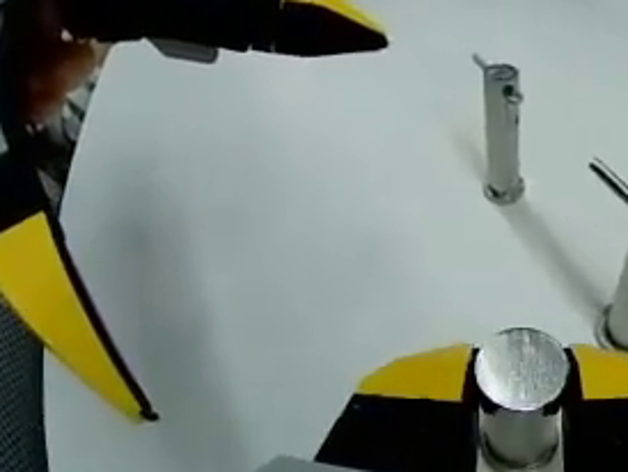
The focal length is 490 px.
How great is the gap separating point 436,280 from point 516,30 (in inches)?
8.33

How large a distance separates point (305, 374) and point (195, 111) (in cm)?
21.1

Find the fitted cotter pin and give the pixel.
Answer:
[615,184]

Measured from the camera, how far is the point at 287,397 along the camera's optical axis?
17.3cm

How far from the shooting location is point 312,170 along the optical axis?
0.248 metres

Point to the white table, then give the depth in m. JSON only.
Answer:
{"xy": [308, 264], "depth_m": 0.210}

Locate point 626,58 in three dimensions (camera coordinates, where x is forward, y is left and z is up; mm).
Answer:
(241, -191, 109)

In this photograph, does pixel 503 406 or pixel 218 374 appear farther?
pixel 218 374

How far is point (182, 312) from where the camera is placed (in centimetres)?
21.2

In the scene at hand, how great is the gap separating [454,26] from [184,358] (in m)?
0.279

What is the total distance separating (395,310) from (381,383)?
0.285 ft

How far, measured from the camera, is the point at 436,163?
0.744ft

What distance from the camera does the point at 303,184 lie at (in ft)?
0.799

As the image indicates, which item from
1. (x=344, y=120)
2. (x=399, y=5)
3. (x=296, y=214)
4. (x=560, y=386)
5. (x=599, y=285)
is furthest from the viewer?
(x=399, y=5)

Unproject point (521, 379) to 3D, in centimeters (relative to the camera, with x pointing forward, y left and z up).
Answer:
(9.5, -4.2, -3.2)

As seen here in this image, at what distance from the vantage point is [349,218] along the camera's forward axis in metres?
0.220

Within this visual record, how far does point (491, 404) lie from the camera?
0.095 meters

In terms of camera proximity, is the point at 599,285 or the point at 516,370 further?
the point at 599,285

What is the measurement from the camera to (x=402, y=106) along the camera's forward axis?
10.39 inches
